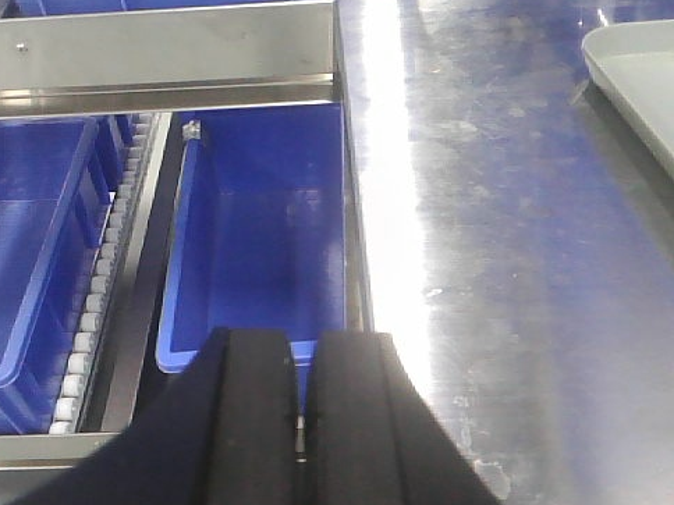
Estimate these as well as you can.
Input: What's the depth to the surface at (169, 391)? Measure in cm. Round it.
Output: Roughly 10 centimetres.
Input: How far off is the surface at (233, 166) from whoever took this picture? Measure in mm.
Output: I'd say 1106 millimetres.
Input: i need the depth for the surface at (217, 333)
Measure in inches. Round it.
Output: It's roughly 5 inches from the lens.
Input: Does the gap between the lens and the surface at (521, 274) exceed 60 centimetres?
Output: nope
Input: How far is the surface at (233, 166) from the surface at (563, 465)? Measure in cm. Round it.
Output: About 94 centimetres.
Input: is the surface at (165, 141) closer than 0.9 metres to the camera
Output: nope
